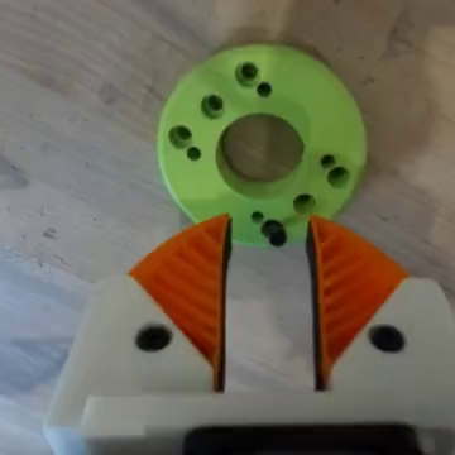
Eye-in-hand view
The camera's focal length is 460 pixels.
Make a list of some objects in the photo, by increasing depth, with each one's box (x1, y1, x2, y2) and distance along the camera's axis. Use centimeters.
1. green plastic ring: [158, 44, 367, 245], 18.7 cm
2. black screw: [262, 220, 287, 246], 21.2 cm

